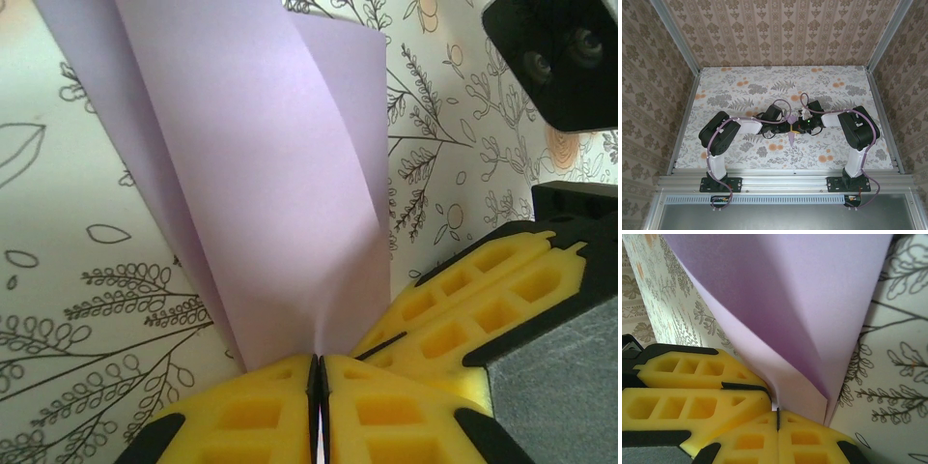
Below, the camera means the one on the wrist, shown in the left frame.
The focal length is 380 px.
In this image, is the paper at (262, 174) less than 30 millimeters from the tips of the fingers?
No.
